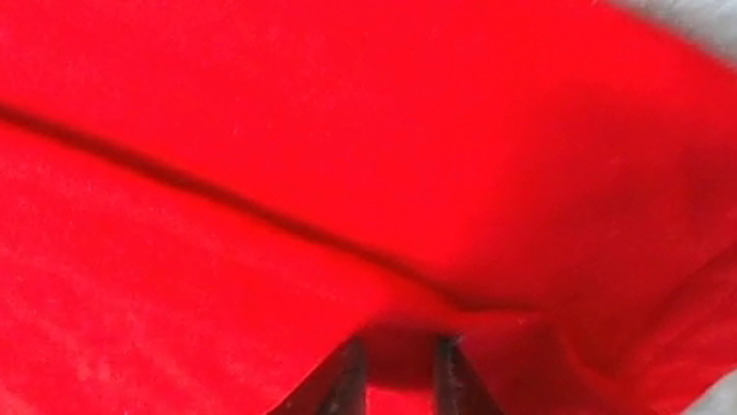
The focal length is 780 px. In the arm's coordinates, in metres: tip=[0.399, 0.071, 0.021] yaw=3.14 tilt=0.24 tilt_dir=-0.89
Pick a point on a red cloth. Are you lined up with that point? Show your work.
Red cloth: at (182, 115)
Where the gripper would land: (399, 350)
Gap right in the image ≈ -0.034 m
Gap up in the image ≈ 0.048 m
Image right, in the arm's axes = (cos(yaw), sin(yaw)) = (cos(3.14), sin(3.14)) = (-1.000, 0.002)
Image up, in the arm's axes = (-sin(yaw), cos(yaw)) = (-0.002, -1.000)
Move = gap right × image right + gap up × image up = -0.034 × (-1.000, 0.002) + 0.048 × (-0.002, -1.000) = (0.034, -0.048) m
New position = tip + move = (0.399, 0.071) + (0.034, -0.048) = (0.433, 0.023) m
Length of the move = √(0.034² + (-0.048)²) = 0.059 m
Lined up (within 0.02 m)? 0.059 ≥ 0.02, so no
